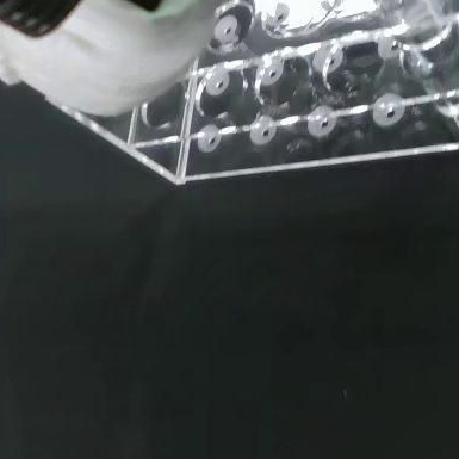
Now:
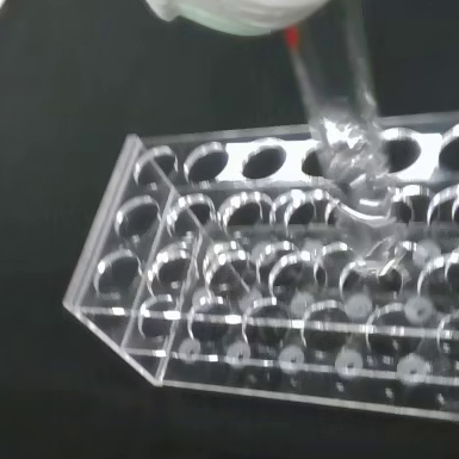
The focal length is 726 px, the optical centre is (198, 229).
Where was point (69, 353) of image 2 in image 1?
[86, 167]
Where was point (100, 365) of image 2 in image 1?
[119, 173]
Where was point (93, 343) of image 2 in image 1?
[108, 152]
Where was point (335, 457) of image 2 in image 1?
[382, 218]
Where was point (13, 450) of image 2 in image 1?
[45, 272]
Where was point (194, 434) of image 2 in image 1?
[226, 224]
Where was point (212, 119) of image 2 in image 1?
out of view
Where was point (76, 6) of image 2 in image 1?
out of view
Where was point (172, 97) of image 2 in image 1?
out of view
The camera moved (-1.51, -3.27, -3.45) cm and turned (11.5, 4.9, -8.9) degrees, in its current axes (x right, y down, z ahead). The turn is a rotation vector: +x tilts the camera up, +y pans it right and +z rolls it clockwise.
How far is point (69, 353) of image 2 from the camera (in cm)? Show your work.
Same point in image 1: (86, 167)
Lens distortion: small
Without the rotation = (86, 167) rotated by (-11.5, -4.9, 8.9) degrees = (21, 291)
Parallax in y = 291 - 353 = -62 px
Pixels from centre = 291 - 229 = 62 px
Depth = (focal length * move down - pixels from centre * move ahead) / parallax = (726 * (-3.27) - 62 * (-3.45)) / (-62) = (-2374.02 - (-213.9)) / (-62) = -2160.12 / (-62) = 34.8 cm
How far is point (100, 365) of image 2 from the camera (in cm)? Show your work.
Same point in image 1: (119, 173)
Lens distortion: small
Without the rotation = (119, 173) rotated by (-11.5, -4.9, 8.9) degrees = (54, 302)
Parallax in y = 302 - 365 = -63 px
Pixels from centre = 302 - 229 = 73 px
Depth = (focal length * move down - pixels from centre * move ahead) / parallax = (726 * (-3.27) - 73 * (-3.45)) / (-63) = (-2374.02 - (-251.85)) / (-63) = -2122.17 / (-63) = 33.7 cm
